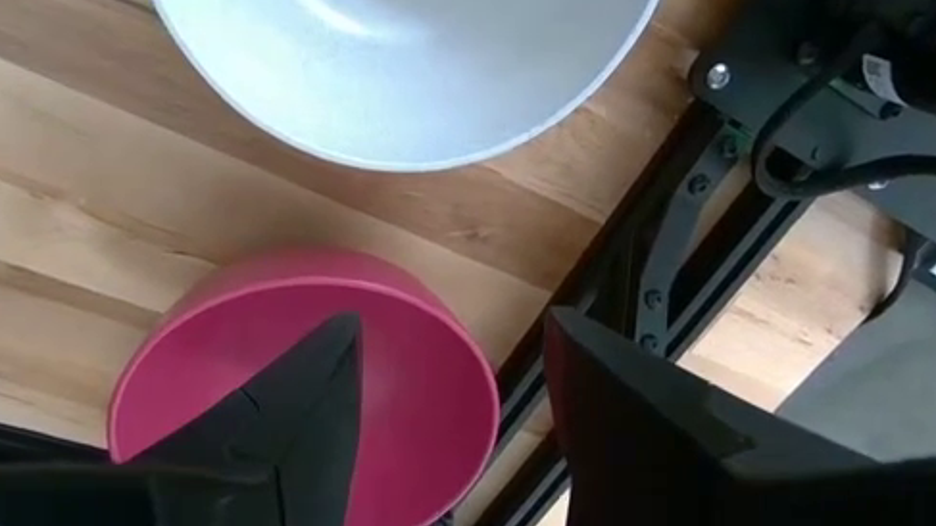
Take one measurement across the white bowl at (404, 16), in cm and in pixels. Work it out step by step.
Actual span ≈ 13.8 cm
Edges: (168, 25), (644, 25)
Span in the image = 644 - 168 = 476 px
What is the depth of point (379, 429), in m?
0.319
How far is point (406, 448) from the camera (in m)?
0.306
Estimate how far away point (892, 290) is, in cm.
35.4
